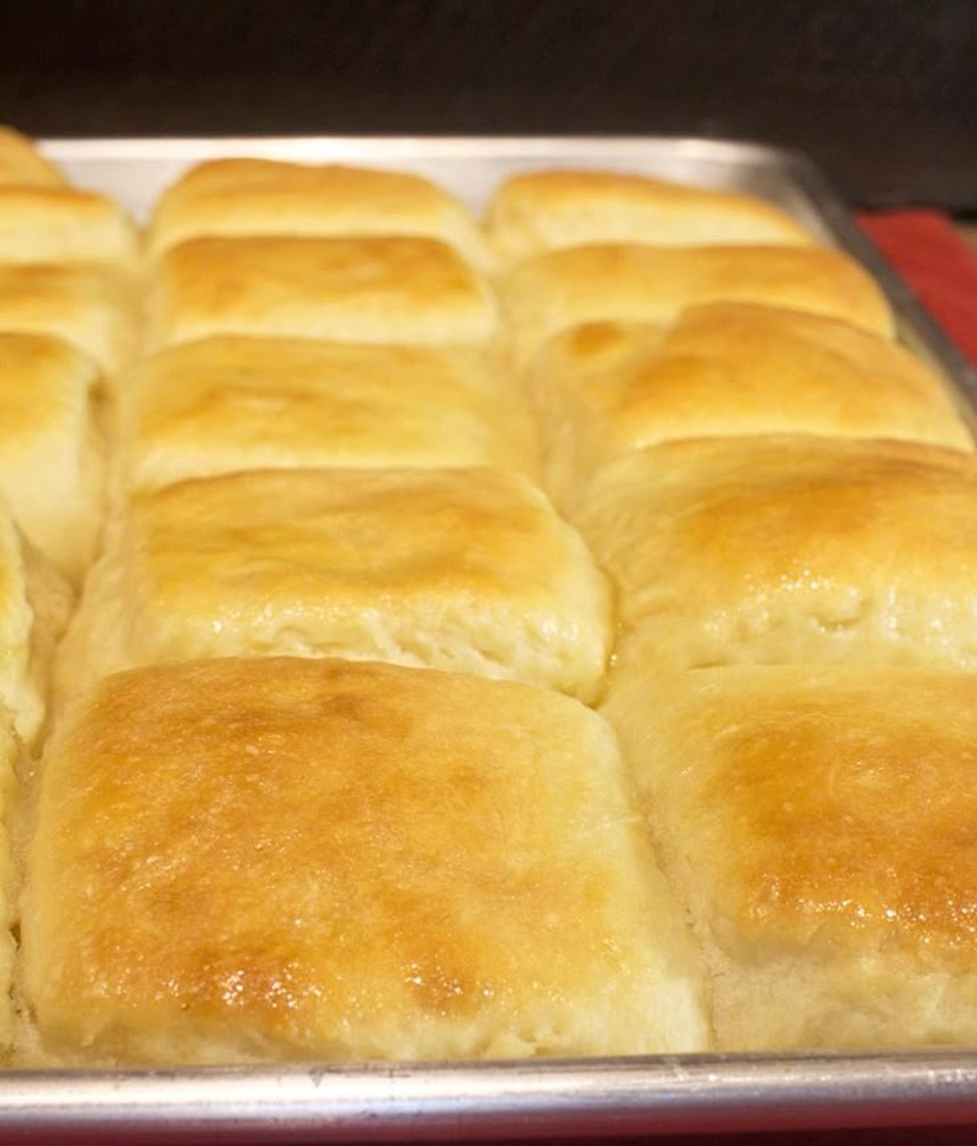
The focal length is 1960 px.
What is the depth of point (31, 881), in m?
0.237
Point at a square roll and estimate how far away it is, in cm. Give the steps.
Location: (345, 875)
Endpoints: (32, 854), (669, 897)
Size in pixels = sqrt((669 - 32)**2 + (897 - 854)**2) = 638 px
True size ~ 7.5 cm
Depth = focal length * true size / size in pixels = 1960 * 7.5 / 638 = 23.0 cm
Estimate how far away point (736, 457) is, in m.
0.302
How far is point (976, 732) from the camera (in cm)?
25.2
